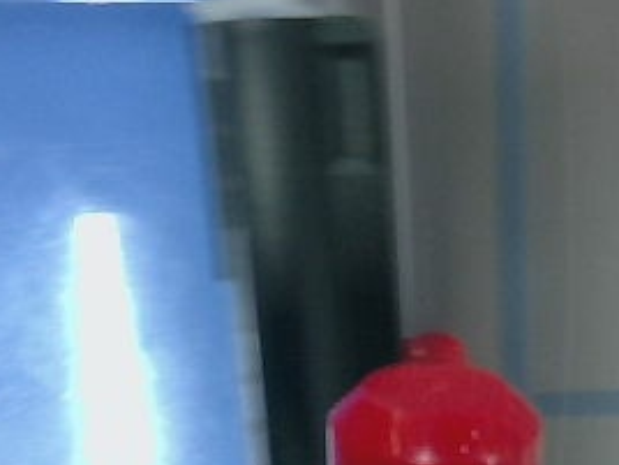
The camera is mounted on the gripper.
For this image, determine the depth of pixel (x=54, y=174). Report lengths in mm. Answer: Maybe 386 mm.
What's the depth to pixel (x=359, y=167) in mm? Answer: Roughly 218 mm from the viewpoint.
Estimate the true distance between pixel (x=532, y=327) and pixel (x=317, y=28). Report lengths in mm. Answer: Around 211 mm, point to point.
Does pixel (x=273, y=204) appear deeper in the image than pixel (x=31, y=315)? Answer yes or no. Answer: no
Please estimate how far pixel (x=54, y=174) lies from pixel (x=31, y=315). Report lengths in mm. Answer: Looks like 52 mm.
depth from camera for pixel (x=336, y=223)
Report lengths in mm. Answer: Depth: 216 mm.
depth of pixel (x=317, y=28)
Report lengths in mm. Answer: It's 213 mm away.
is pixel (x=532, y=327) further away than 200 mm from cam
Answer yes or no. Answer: yes
